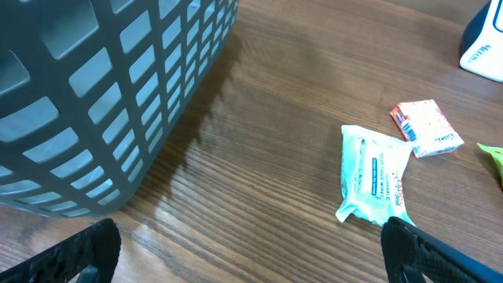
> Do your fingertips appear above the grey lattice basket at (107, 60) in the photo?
No.
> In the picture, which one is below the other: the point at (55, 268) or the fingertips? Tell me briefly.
The point at (55, 268) appears below the fingertips in the picture.
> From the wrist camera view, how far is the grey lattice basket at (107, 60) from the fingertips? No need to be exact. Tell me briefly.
roughly 11 cm
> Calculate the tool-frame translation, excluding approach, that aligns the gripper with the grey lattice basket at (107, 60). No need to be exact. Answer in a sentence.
It's 7 cm to the left and 5 cm up in the gripper's frame.
